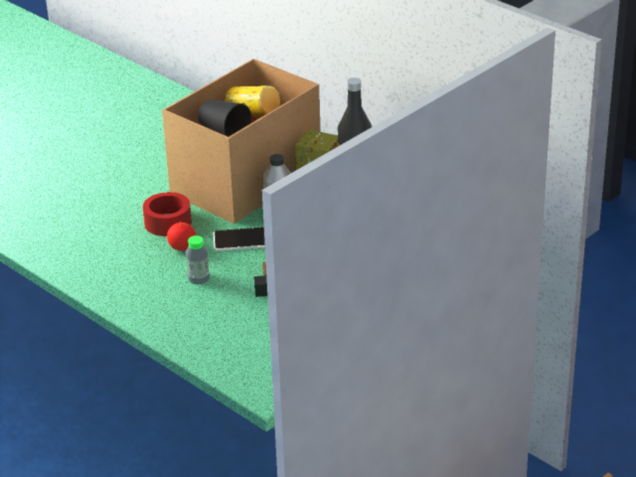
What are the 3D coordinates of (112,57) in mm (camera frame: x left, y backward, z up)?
(538, -4201, 475)

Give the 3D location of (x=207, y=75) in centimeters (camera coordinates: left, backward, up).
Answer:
(30.1, -435.6, 44.4)

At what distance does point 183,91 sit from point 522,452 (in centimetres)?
123.0

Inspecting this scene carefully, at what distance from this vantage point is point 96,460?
13.442 ft

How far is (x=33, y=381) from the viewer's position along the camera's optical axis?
4366mm

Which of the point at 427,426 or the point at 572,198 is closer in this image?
the point at 427,426

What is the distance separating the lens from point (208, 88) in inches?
142.44

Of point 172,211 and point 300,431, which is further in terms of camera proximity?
point 172,211

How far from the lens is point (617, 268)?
4.723 meters

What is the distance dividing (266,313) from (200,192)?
42.5cm

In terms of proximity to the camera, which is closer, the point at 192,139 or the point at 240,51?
the point at 192,139

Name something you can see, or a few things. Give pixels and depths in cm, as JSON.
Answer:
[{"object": "can", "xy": [255, 98], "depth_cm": 356.5}, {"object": "bottle", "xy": [197, 261], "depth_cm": 332.9}]

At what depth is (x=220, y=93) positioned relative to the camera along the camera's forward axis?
3658mm

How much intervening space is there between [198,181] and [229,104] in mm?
185

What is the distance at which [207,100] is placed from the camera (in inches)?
140.66

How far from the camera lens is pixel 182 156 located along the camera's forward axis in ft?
11.668

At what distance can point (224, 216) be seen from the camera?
11.665 ft

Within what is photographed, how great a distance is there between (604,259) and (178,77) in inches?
54.17
